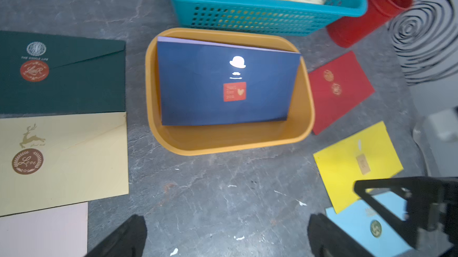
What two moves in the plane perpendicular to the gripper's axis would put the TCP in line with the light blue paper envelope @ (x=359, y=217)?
10.3 inches to the right, 8.9 inches down
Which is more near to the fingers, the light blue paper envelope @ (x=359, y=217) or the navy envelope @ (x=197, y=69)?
navy envelope
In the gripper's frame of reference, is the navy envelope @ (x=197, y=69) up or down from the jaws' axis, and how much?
1.5 inches up
